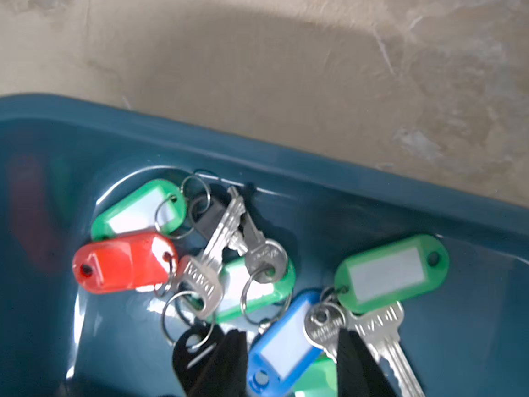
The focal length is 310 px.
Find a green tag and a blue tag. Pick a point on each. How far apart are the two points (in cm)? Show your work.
Green tag: pixel (392, 272), depth ≈ 12.6 cm
Blue tag: pixel (281, 355), depth ≈ 13.4 cm
Difference across the image ≈ 5.8 cm
Depth difference = 13.4 - 12.6 = 0.8 cm
Straight-line distance = √(difference across the image² + depth difference²) = √(5.8² + 0.8²) = 5.9 cm
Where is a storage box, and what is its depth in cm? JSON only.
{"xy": [189, 132], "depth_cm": 7.1}
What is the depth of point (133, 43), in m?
0.140
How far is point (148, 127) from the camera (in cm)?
7.2
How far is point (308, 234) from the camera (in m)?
0.136
